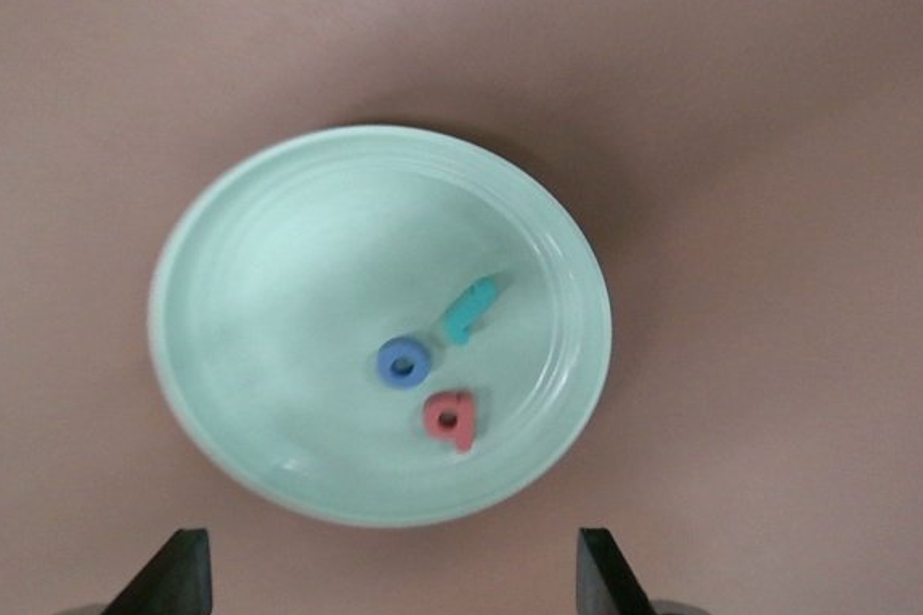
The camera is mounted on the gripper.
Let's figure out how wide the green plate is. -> Something like 19.6 cm.
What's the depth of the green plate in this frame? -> Estimated at 28.4 cm.
